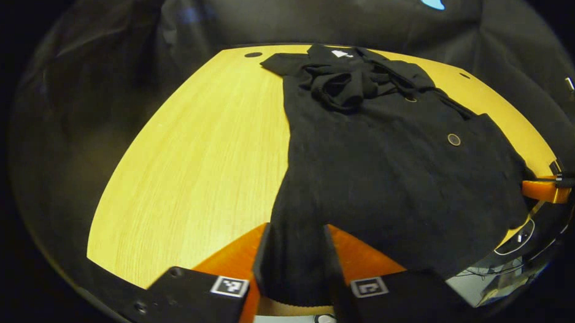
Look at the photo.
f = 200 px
The yellow wooden table located at (201, 159) sits 20 cm from the camera.
Seen from the camera, the collar located at (345, 82) lies at a depth of 23 cm.
From where the picture was taken, the black buttoned garment located at (385, 171) is about 17 cm away.
distance from the black buttoned garment located at (385, 171) to the collar located at (345, 82) is roughly 15 cm
The distance between the lens and the spot at pixel (401, 244) is 12 cm.
Measured in 3D, the distance from the spot at pixel (350, 205) to the yellow wooden table located at (201, 159) is 16 cm.
